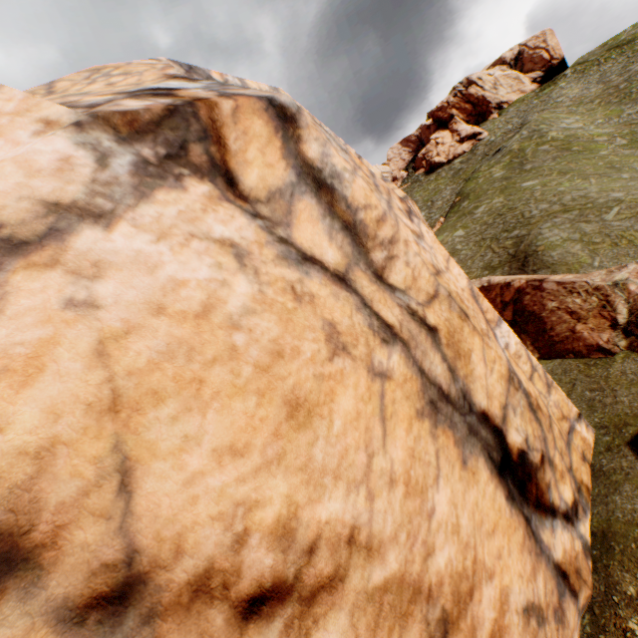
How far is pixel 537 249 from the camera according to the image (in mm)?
16859

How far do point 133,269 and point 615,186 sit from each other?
82.6 ft

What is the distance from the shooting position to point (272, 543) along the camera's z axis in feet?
8.86

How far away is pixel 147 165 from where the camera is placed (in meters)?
3.47

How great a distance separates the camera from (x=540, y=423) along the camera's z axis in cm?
734

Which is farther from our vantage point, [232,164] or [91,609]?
[232,164]

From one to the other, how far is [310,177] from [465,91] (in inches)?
3219

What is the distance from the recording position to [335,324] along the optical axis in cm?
399

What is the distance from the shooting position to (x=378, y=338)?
4.37 metres

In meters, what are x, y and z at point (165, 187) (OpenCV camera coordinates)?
(-1.66, -1.43, 3.47)

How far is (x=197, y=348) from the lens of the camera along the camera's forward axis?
9.11 feet

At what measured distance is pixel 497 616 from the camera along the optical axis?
4.46 m

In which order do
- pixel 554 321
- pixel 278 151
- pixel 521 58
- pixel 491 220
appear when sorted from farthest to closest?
1. pixel 521 58
2. pixel 491 220
3. pixel 554 321
4. pixel 278 151

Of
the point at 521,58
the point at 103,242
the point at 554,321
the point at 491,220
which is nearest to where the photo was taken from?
the point at 103,242

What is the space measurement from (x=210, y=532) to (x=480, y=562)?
4.18 m

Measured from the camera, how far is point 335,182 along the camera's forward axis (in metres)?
5.10

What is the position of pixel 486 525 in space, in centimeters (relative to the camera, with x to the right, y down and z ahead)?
(256, 315, 486)

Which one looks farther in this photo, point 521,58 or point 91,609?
point 521,58

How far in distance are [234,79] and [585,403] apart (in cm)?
1422

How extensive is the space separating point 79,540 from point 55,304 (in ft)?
5.11

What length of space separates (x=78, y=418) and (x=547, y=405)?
9990 millimetres

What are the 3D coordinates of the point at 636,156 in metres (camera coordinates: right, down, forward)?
(23.47, -12.05, 23.58)
